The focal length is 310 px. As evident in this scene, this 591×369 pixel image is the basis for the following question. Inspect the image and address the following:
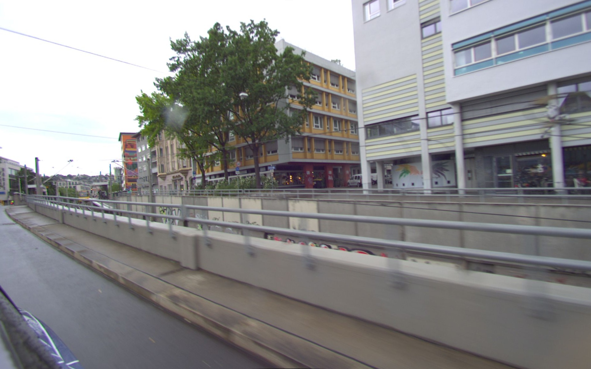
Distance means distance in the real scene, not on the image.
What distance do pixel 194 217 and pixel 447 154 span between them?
1989cm

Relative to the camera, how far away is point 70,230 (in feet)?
33.3

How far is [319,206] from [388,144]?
12.8m

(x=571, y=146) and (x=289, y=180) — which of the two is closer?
(x=571, y=146)

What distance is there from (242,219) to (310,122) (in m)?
26.3

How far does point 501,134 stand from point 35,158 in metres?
31.6

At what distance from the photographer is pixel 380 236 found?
11757 millimetres

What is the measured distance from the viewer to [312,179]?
41.5 metres

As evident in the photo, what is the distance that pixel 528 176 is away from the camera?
18.0m

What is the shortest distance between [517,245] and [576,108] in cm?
1675

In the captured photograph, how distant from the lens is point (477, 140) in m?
19.4

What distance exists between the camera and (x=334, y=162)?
44465mm

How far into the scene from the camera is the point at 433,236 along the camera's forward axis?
1040 cm

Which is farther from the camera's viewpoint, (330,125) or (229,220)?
(330,125)

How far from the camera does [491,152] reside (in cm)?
1964

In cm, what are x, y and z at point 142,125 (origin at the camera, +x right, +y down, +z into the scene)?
(-2062, -780, 4277)

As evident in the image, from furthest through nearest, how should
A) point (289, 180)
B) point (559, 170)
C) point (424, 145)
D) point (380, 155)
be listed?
point (289, 180), point (380, 155), point (424, 145), point (559, 170)

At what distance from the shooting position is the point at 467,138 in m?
19.8

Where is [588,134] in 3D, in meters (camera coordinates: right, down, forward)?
(15.46, -2.48, 15.94)

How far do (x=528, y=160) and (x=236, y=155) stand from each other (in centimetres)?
3652

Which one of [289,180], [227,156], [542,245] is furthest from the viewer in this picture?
[289,180]

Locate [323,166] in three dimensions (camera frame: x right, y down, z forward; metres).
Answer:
(4.58, -2.32, 43.61)

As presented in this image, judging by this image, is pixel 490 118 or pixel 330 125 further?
pixel 330 125
